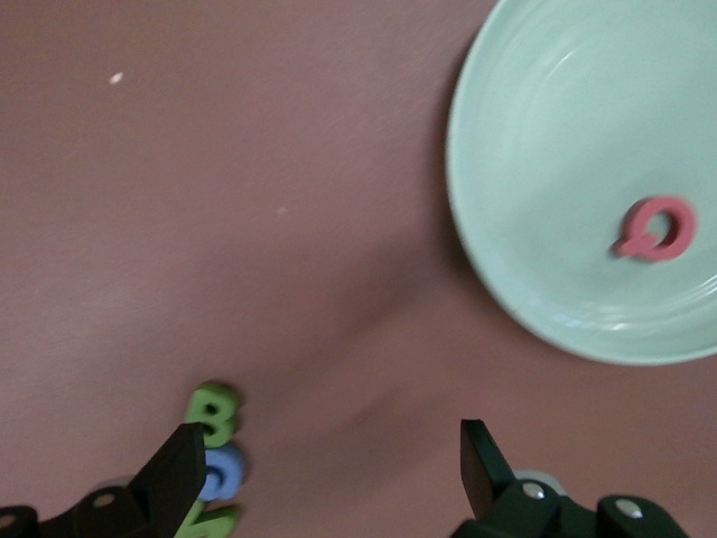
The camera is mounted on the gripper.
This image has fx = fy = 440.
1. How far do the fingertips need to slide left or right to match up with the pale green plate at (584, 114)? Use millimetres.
Right 118 millimetres
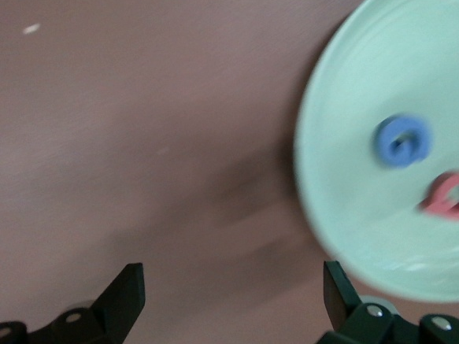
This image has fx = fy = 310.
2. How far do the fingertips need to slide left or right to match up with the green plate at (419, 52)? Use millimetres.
Right 106 millimetres
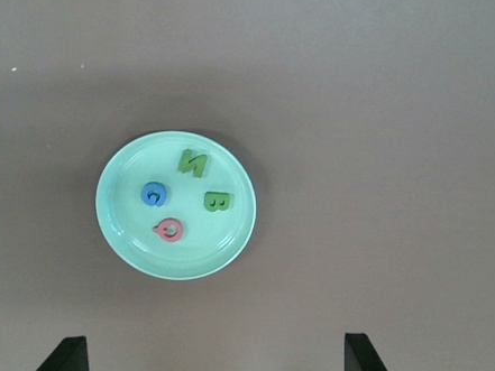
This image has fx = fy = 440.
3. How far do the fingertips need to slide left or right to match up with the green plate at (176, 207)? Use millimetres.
Left 73 millimetres
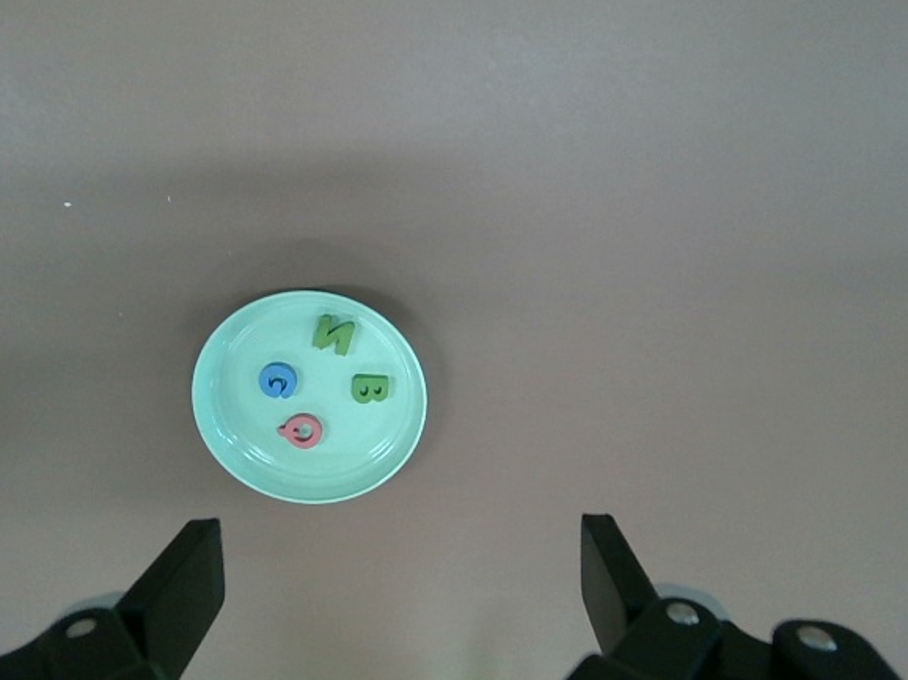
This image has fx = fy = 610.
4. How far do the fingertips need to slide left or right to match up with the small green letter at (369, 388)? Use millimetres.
Left 49 millimetres
